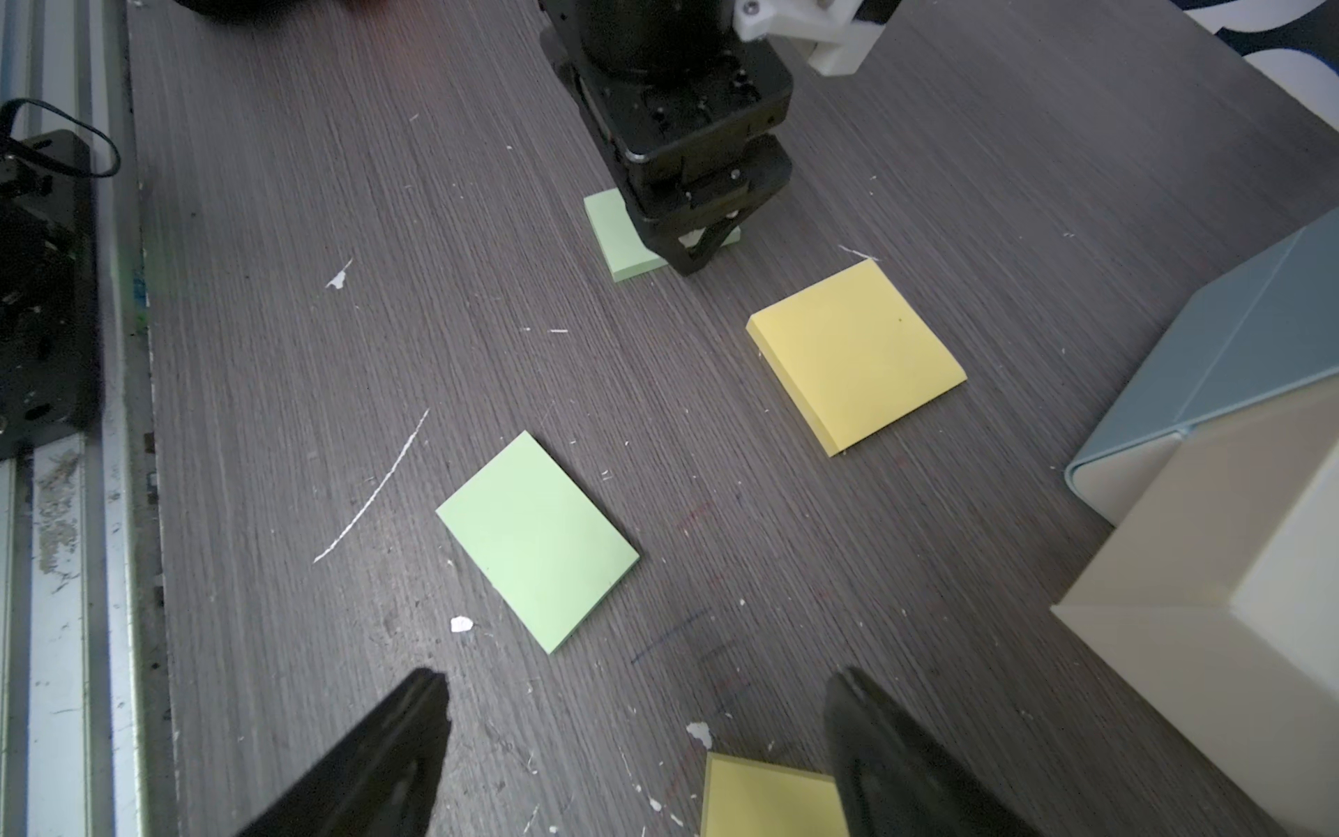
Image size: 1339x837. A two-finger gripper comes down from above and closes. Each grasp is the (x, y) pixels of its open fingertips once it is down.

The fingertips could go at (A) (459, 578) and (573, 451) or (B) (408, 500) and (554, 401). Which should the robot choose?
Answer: A

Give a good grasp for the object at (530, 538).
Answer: [[474, 603], [600, 476]]

